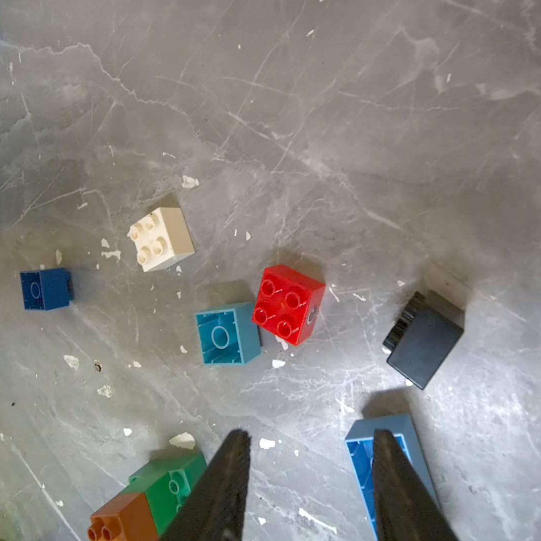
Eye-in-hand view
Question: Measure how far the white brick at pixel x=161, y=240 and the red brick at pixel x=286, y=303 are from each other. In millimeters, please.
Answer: It's about 99 mm.

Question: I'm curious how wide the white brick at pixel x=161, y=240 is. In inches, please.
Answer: The white brick at pixel x=161, y=240: about 1.5 in.

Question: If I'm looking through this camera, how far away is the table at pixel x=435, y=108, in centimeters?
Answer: Its depth is about 16.9 cm.

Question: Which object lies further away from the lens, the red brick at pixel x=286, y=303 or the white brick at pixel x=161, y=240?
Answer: Looks like the white brick.

